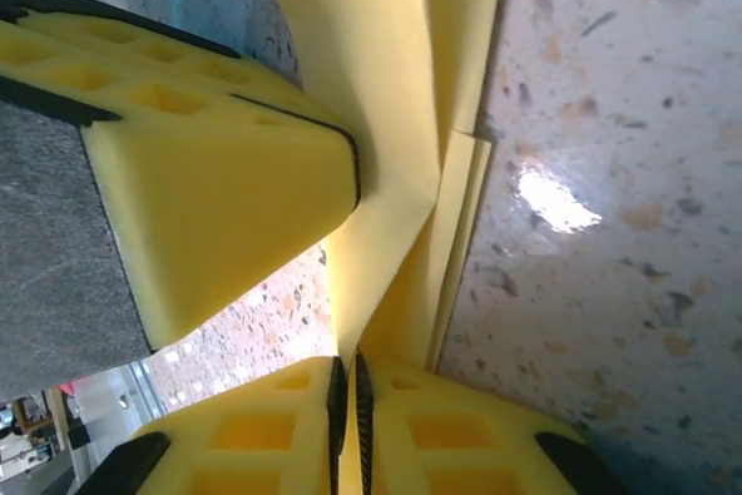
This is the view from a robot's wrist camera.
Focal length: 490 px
What left-right and up-down translation of the end effector aligns it with the layers located at x=404, y=82, leaving depth alone?
A: right 0.8 centimeters, then up 5.6 centimeters
B: right 0.8 centimeters, then down 5.6 centimeters
A: right 0.8 centimeters, then up 5.6 centimeters
